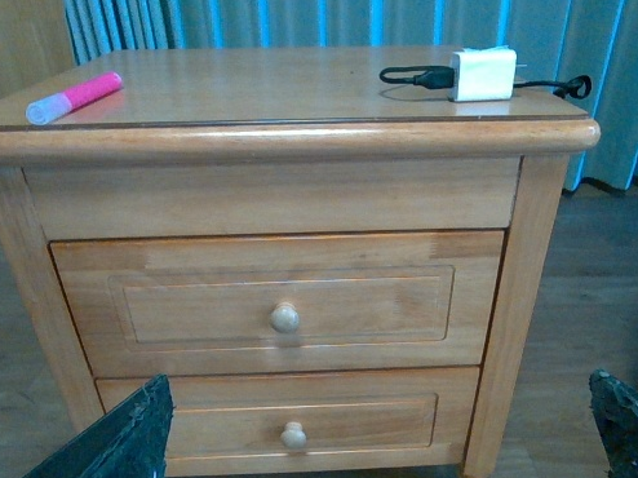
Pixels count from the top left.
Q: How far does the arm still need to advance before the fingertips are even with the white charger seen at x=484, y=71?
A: Approximately 35.8 cm
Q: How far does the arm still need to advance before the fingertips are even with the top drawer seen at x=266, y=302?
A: Approximately 30.1 cm
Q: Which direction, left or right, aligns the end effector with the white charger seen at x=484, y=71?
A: Right
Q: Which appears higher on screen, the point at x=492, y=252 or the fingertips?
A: The point at x=492, y=252
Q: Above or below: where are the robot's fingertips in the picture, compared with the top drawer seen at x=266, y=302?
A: Below
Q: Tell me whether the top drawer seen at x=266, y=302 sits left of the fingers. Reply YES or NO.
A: YES
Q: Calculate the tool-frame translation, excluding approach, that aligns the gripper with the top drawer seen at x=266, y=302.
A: 6.6 cm to the left and 17.9 cm down
